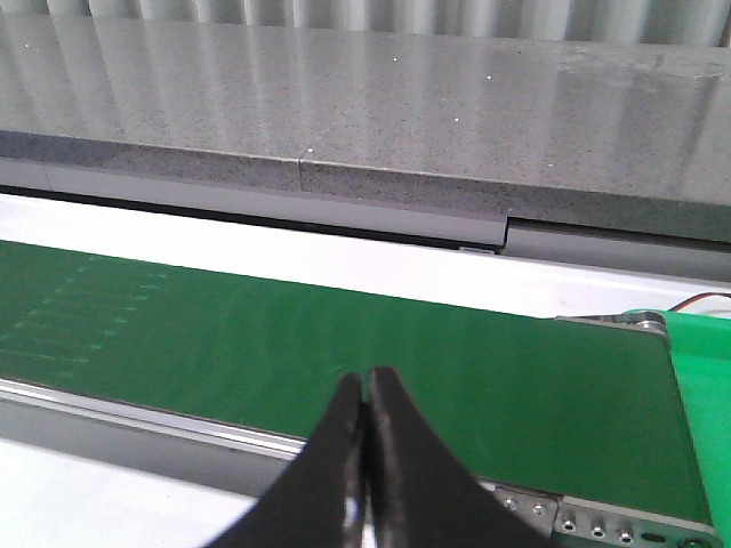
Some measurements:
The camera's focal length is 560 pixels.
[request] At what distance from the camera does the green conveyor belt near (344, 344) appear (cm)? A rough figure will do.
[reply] Roughly 40 cm from the viewpoint.
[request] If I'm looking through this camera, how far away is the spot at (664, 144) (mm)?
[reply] Roughly 625 mm from the viewpoint.
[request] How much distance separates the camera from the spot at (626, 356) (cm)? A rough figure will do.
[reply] 39 cm from the camera.
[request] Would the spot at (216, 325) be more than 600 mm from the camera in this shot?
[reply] No
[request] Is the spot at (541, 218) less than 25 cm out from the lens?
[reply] No
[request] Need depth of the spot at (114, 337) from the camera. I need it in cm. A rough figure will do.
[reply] Maybe 41 cm.
